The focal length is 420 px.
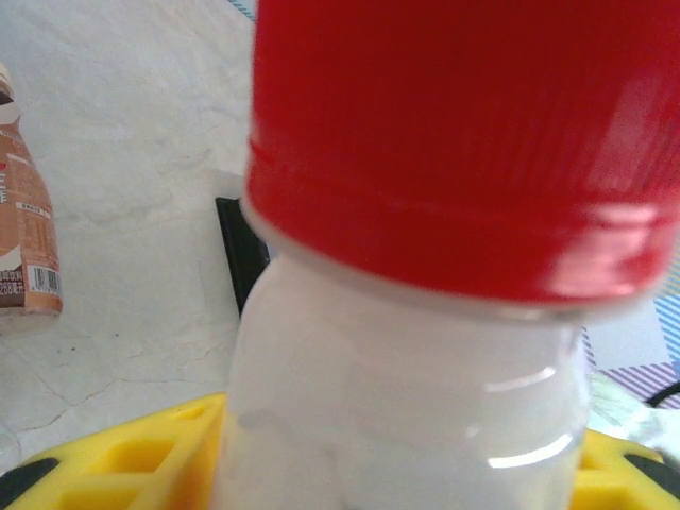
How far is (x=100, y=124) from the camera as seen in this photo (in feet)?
1.108

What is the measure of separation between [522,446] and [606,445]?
0.015 m

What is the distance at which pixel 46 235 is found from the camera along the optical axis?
221 millimetres

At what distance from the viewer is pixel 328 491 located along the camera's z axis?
0.041 m

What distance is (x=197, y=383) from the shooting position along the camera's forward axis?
36.4cm

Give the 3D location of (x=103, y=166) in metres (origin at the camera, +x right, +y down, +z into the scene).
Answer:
(-0.184, -0.072, 0.330)

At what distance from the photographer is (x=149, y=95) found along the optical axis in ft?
1.298

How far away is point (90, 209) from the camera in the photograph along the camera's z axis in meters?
0.311

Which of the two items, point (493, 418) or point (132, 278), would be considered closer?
point (493, 418)

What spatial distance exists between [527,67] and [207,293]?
0.395 meters

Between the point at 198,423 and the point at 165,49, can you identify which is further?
the point at 165,49

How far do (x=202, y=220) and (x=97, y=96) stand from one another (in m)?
0.140

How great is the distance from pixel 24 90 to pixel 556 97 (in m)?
0.356

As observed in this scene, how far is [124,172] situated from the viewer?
34.9cm

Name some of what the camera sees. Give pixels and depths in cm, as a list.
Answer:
- brown bottle (27,244): 20.5 cm

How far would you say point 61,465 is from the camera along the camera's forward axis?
6.1cm

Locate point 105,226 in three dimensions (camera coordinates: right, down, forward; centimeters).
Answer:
(-17.6, -2.3, 31.9)

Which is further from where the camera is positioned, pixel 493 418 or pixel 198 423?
pixel 198 423
